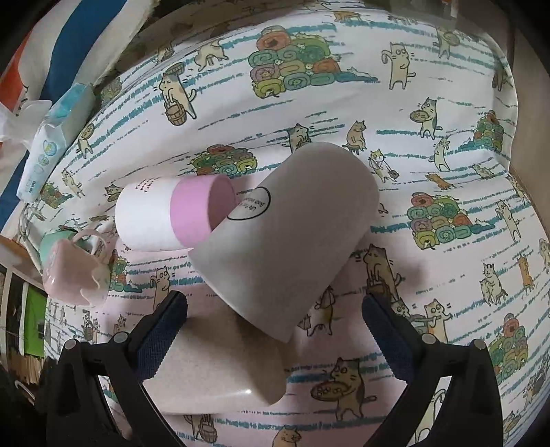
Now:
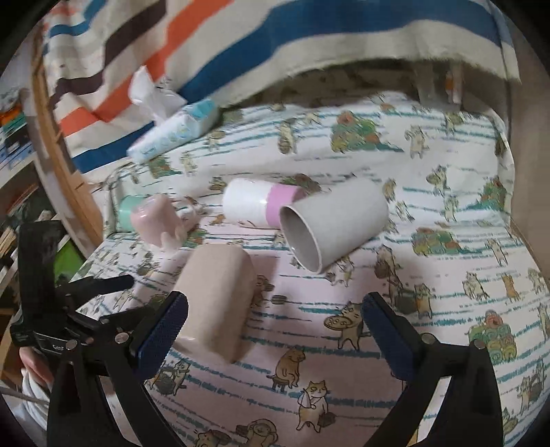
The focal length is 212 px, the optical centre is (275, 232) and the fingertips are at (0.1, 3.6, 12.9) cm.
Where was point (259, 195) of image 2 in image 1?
[159, 209]
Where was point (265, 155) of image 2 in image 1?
[153, 135]
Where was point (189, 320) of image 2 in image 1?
out of view
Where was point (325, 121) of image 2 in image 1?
[234, 52]
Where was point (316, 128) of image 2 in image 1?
[220, 67]
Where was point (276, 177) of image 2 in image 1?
[180, 159]
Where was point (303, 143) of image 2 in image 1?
[203, 98]
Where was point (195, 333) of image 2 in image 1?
out of view
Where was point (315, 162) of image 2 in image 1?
[232, 121]
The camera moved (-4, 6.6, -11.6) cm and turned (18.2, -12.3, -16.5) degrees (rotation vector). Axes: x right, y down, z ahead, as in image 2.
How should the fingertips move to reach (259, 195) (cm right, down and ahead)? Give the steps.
Same point in image 1: (159, 209)
Lens distortion: large, but it mostly cancels out here
Corrected for the turn = (159, 209) rotated by (-18.2, 12.3, 16.5) degrees = (214, 252)
Parallax in y = 252 - 195 = 57 px
Pixels from centre = 252 - 232 = 20 px
Depth = (focal length * move down - pixels from centre * move ahead) / parallax = (212 * 6.6 - 20 * (-11.6)) / 57 = (1399.2 - (-232)) / 57 = 1631.2 / 57 = 28.6 cm
Right of the camera = (x - centre x) * depth / focal length = (259 - 275) * 28.6 / 212 = -2.2 cm
Down from the camera = (y - centre y) * depth / focal length = (195 - 232) * 28.6 / 212 = -5.0 cm
Offset = (right, down, depth) - fingertips = (-2.2, -5.0, 28.6) - (0.1, 3.6, 12.9) = (-2.3, -8.6, 15.7) cm
Between the fingers? no
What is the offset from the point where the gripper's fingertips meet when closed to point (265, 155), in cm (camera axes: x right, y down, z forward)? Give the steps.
Same point in image 1: (153, 135)
Lens distortion: too large to triangulate
Depth by eye ~ 32.4 cm
Right of the camera ~ -1.6 cm
Down from the camera ~ -12.4 cm
Offset = (right, down, depth) - fingertips = (-1.6, -12.4, 32.4) - (0.1, 3.6, 12.9) = (-1.7, -16.0, 19.5) cm
Between the fingers? no
